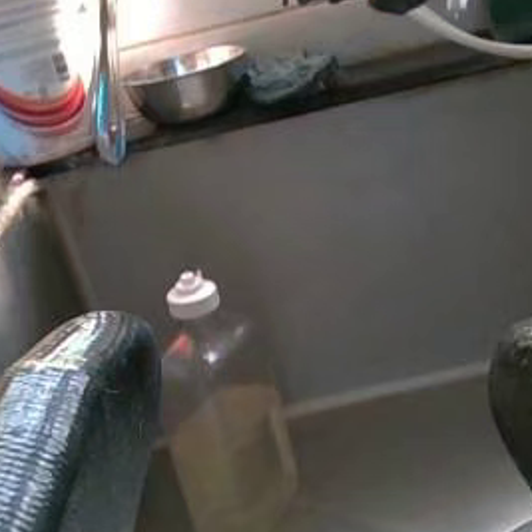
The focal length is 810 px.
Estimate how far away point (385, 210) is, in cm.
54.1
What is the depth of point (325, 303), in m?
0.566
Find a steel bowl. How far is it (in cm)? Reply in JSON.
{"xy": [188, 86], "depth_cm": 50.1}
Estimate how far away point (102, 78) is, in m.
0.503
